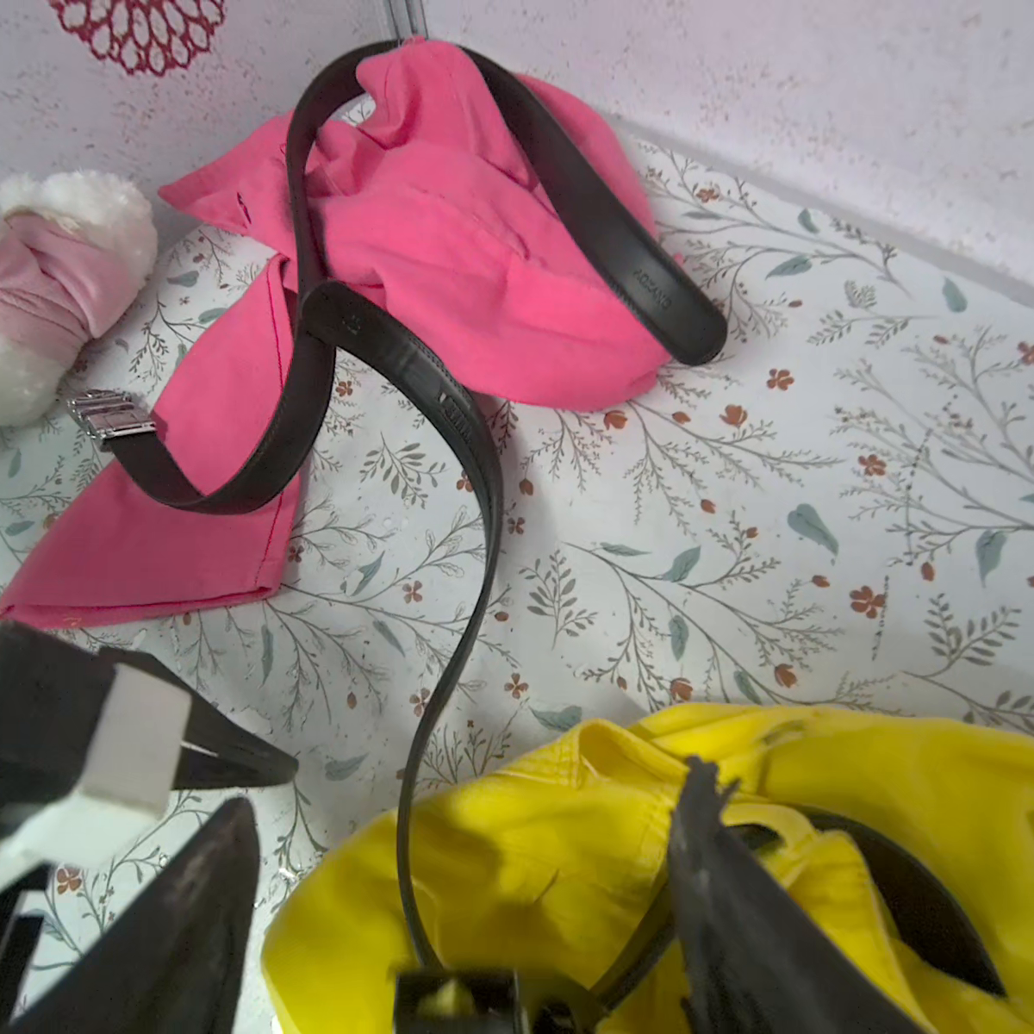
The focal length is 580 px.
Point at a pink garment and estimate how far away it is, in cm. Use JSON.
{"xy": [49, 289], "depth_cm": 43.1}
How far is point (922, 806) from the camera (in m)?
0.236
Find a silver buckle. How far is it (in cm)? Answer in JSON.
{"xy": [106, 411], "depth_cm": 44.2}
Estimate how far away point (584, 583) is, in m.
0.345
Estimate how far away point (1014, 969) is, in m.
0.214
